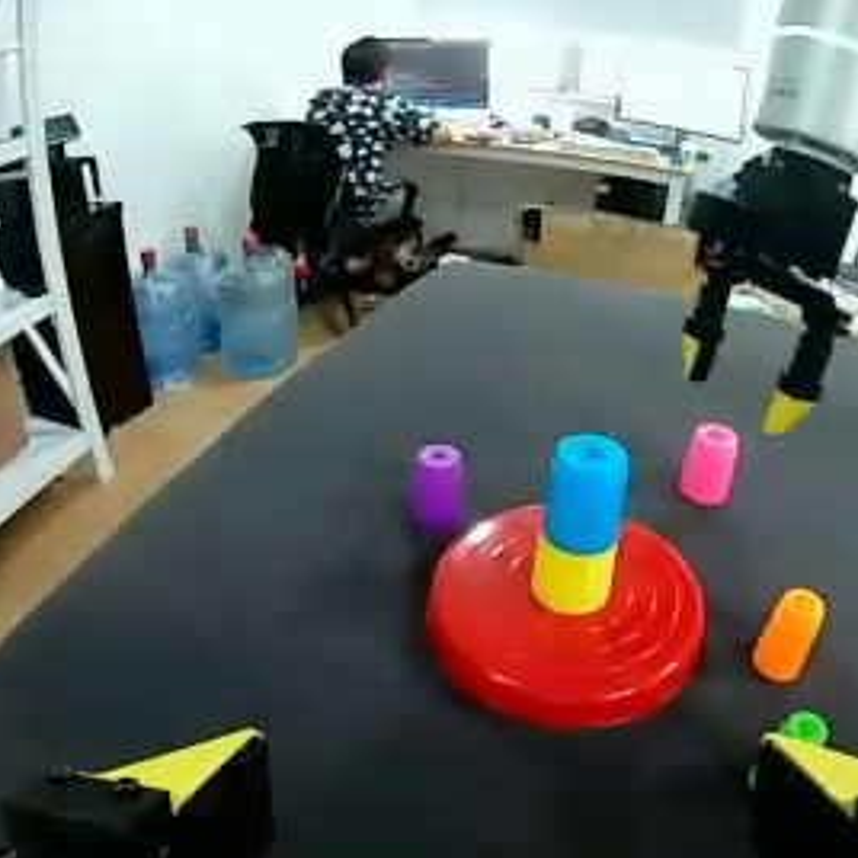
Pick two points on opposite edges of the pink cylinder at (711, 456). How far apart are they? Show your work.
Physical size: about 6.4 cm
Endpoints: (700, 504), (719, 426)
Size in the image = sqrt((719 - 700)^2 + (504 - 426)^2) = 80 px
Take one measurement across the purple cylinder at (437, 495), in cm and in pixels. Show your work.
Physical size: about 6.1 cm
Endpoints: (437, 446), (437, 533)
Size in the image = 533 - 446 = 87 px
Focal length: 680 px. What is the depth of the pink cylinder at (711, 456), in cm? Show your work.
Distance from the camera = focal length * physical size / size in the image = 680 * 6.4 / 80 = 54.4 cm
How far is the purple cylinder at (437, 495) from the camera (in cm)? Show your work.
Distance from the camera = focal length * physical size / size in the image = 680 * 6.1 / 87 = 47.7 cm
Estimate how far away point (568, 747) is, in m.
0.343
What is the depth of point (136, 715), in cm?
32.6
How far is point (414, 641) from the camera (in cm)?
39.7
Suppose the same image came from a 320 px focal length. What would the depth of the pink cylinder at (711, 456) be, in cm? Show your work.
Distance from the camera = focal length * physical size / size in the image = 320 * 6.4 / 80 = 25.6 cm
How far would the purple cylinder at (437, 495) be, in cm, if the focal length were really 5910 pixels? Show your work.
Distance from the camera = focal length * physical size / size in the image = 5910 * 6.1 / 87 = 414.4 cm
